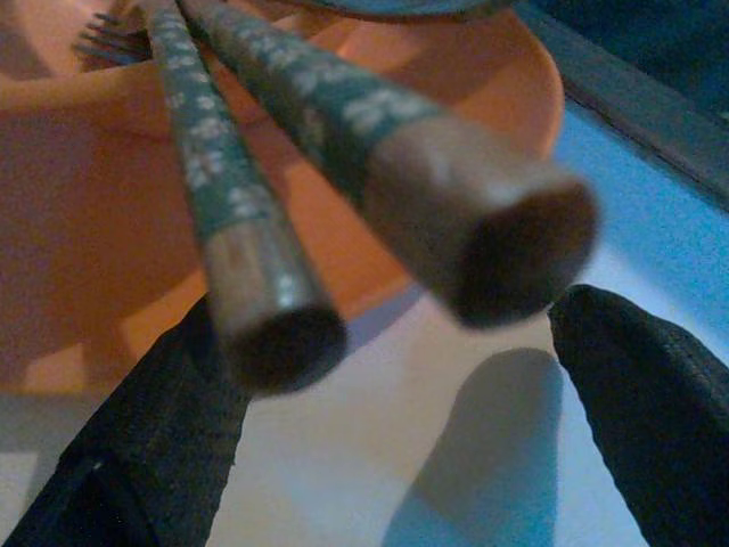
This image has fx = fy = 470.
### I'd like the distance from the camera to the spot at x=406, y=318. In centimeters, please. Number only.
11

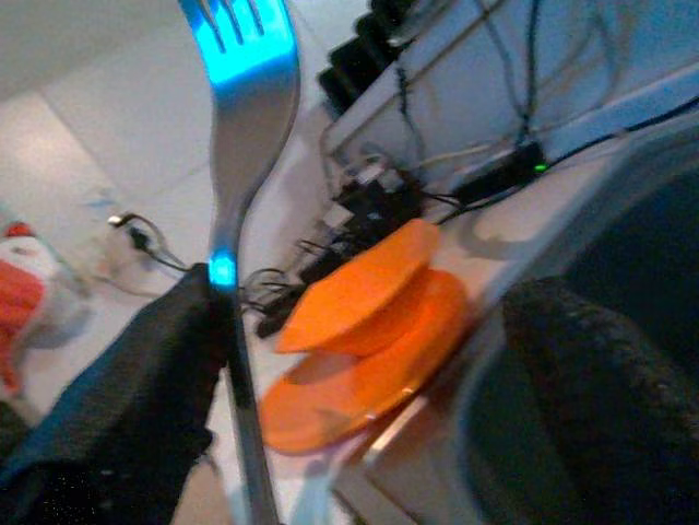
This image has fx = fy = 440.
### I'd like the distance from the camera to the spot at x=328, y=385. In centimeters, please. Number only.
42

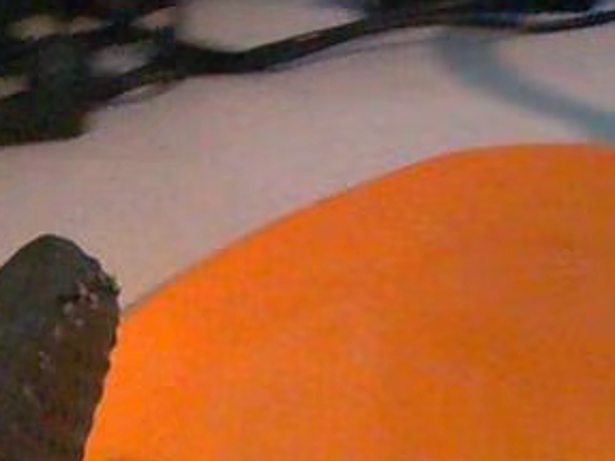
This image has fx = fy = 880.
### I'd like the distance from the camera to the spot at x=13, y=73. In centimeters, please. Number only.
40

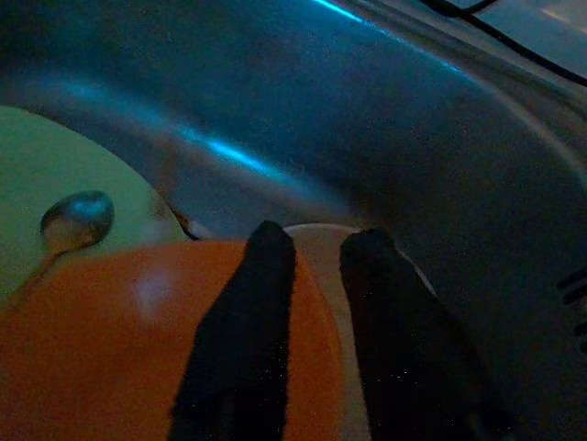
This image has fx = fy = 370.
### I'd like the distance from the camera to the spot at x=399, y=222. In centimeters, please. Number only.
33

